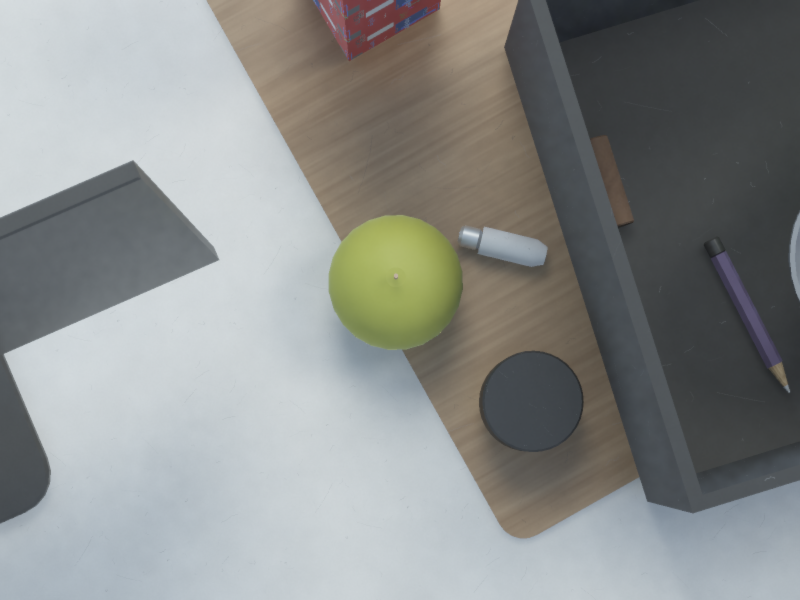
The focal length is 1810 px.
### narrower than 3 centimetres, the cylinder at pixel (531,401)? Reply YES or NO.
NO.

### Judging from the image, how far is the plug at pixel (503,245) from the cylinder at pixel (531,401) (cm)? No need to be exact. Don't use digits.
Ten centimetres.

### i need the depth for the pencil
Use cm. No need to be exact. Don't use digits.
One hundred thirteen centimetres.

